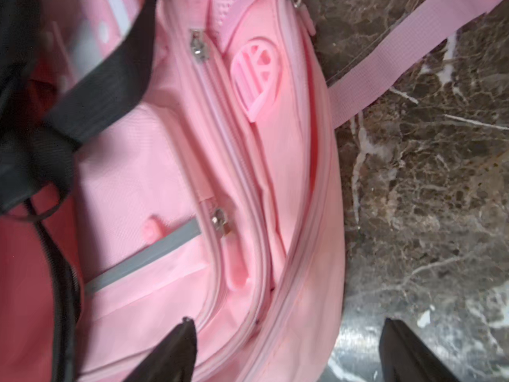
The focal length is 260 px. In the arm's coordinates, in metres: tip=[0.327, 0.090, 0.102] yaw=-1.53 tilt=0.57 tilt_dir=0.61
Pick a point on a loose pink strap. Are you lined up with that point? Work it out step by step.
Loose pink strap: at (423, 33)
Going straight down, the gripper lands at: (314, 295)
Offset right in the picture ≈ 0.055 m
Offset up in the picture ≈ 0.136 m
Picture right, in the arm's axes = (cos(yaw), sin(yaw)) = (cos(-1.53), sin(-1.53)) = (0.041, -0.999)
Picture up, in the arm's axes = (-sin(yaw), cos(yaw)) = (0.999, 0.041)
Move = offset right * picture right + offset up * picture up = 0.055 * (0.041, -0.999) + 0.136 * (0.999, 0.041) = (0.138, -0.049) m
Target = tip + move = (0.327, 0.090) + (0.138, -0.049) = (0.465, 0.041) m
Distance to move = sqrt(0.138^2 + (-0.049)^2) = 0.146 m
Lined up (within 0.02 m)? 0.146 >= 0.02, so no
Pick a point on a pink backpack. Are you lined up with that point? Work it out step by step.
Pink backpack: at (166, 180)
Going straight down, the gripper lands at: (314, 295)
Offset right in the picture ≈ -0.098 m
Offset up in the picture ≈ 0.053 m
Picture right, in the arm's axes = (cos(yaw), sin(yaw)) = (cos(-1.53), sin(-1.53)) = (0.041, -0.999)
Picture up, in the arm's axes = (-sin(yaw), cos(yaw)) = (0.999, 0.041)
Move = offset right * picture right + offset up * picture up = -0.098 * (0.041, -0.999) + 0.053 * (0.999, 0.041) = (0.049, 0.100) m
Target = tip + move = (0.327, 0.090) + (0.049, 0.100) = (0.376, 0.190) m
Distance to move = sqrt(0.049^2 + 0.100^2) = 0.111 m
Lined up (within 0.02 m)? 0.111 >= 0.02, so no
